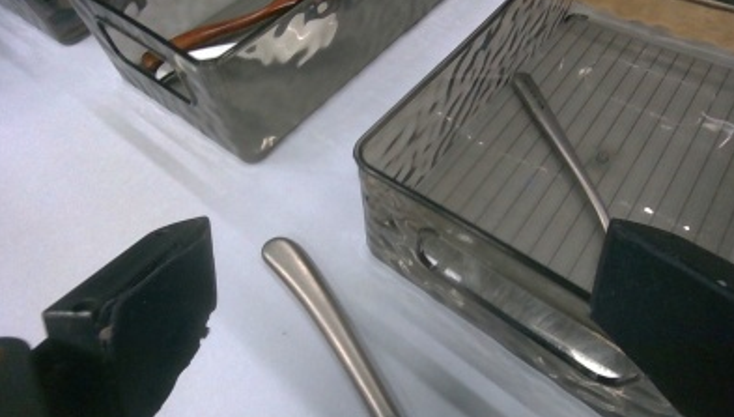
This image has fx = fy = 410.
Prompt: Estimate how far from the lens the handle @ [327, 318] is.
1: 19.1cm
2: 9.0cm
Response: 1: 19.1cm

Prompt: Tell me if pixel [557, 32] is nearer to the camera than 60cm.
1: Yes
2: No
Response: 1: Yes

Prompt: Please report the distance between the lens and pixel [684, 229].
1: 43.4cm
2: 30.2cm
3: 14.6cm
4: 21.0cm
Response: 4: 21.0cm

Prompt: Determine the distance from pixel [514, 343] to the handle @ [327, 318].
1: 5.8cm
2: 8.3cm
Response: 2: 8.3cm

Prompt: Need depth of pixel [241, 288] from the camera.
1: 41.1cm
2: 20.6cm
3: 10.3cm
4: 81.9cm
Response: 2: 20.6cm

Prompt: Find the depth of pixel [383, 32].
1: 28.5cm
2: 52.1cm
Response: 1: 28.5cm

Prompt: Quick one: pixel [178, 174] nearer the lens than pixel [514, 343]?
1: Yes
2: No
Response: 2: No

Prompt: Depth reading at pixel [94, 193]?
1: 11.7cm
2: 51.0cm
3: 24.4cm
Response: 3: 24.4cm

